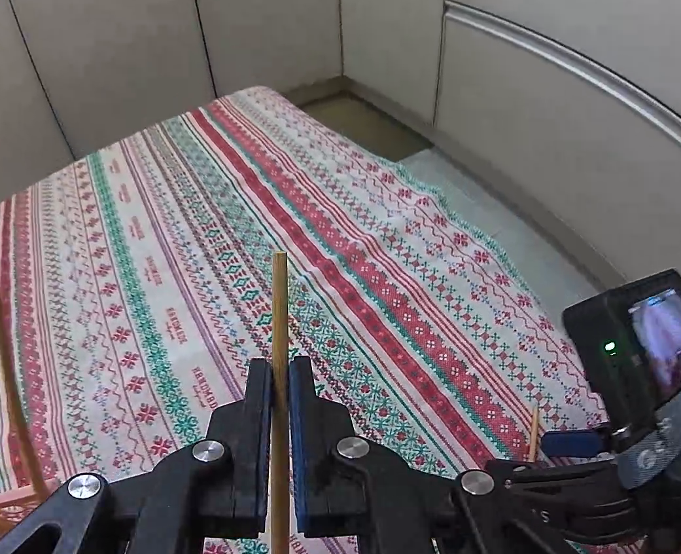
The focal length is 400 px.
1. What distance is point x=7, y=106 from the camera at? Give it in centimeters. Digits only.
61.1
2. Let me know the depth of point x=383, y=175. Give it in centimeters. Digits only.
43.5
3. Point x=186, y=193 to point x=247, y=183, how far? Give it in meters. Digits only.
0.071
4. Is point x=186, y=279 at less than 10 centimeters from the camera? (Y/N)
N.
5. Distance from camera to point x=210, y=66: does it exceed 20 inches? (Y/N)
Y.
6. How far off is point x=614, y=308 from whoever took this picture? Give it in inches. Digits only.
5.4
